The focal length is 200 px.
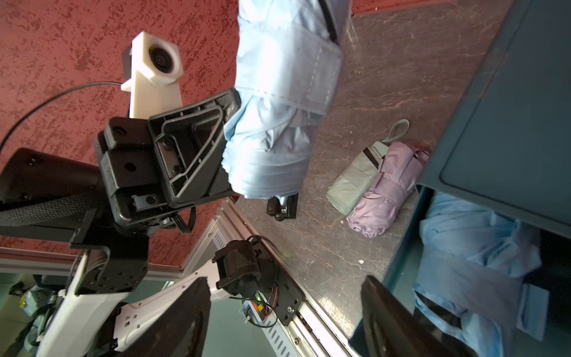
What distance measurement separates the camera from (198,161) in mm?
138

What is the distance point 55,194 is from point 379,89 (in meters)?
0.582

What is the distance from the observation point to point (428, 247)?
17.3cm

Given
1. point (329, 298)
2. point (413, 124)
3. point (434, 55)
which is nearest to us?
point (329, 298)

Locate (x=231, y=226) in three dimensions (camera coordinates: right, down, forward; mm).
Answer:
(-156, 149, 626)

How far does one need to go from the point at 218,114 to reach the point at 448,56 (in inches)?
20.98

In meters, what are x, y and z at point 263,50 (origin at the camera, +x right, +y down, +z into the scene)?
(-0.009, -0.055, 0.095)

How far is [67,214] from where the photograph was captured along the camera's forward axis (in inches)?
6.43

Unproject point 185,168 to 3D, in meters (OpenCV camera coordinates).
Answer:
(-0.071, -0.005, 0.147)

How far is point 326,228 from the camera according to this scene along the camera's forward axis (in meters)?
0.442

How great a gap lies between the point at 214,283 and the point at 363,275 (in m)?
0.270

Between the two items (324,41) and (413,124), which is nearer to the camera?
(324,41)

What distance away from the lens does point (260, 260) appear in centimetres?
46.2

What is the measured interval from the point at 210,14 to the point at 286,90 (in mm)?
530

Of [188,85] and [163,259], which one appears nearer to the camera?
[188,85]

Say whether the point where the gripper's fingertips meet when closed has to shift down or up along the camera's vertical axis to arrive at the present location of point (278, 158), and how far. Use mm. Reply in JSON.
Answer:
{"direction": "up", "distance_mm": 59}

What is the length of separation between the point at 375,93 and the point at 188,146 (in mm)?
493

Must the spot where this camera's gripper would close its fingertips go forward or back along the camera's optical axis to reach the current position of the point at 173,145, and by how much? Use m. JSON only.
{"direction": "forward", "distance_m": 0.056}

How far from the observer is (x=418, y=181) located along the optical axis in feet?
0.567

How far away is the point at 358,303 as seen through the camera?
0.354 m

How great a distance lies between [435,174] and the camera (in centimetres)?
16.6

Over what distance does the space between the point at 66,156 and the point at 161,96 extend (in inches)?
16.53

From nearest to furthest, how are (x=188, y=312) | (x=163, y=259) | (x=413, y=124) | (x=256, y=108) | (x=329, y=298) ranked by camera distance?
(x=188, y=312), (x=256, y=108), (x=329, y=298), (x=413, y=124), (x=163, y=259)

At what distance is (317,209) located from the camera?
47.3cm

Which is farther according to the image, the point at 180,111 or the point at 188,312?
the point at 180,111

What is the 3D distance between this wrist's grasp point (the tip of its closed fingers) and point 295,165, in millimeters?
58

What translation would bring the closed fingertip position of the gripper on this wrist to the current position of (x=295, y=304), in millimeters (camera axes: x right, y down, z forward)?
(27, 197, 314)
